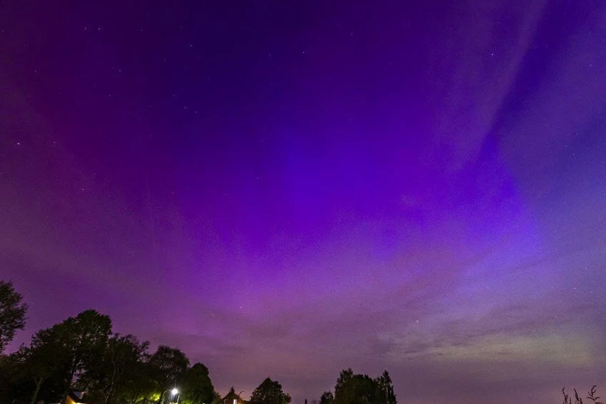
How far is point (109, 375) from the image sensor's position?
69399mm

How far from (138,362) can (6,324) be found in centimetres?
2982

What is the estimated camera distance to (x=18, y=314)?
50.1 m

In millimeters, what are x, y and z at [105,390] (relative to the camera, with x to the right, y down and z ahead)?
(-39302, 38009, 71777)

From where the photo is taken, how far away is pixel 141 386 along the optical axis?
72567mm

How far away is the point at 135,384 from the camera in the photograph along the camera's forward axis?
70.5m

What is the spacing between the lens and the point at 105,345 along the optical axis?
227 feet

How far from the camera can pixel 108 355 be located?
68570mm

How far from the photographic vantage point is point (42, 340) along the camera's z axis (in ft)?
219

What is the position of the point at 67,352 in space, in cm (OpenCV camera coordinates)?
(-4276, 2753, 6591)

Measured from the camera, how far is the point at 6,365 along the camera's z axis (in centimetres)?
7758

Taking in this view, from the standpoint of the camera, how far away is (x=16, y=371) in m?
66.6

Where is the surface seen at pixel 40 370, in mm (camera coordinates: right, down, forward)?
(-45720, 29589, 63523)
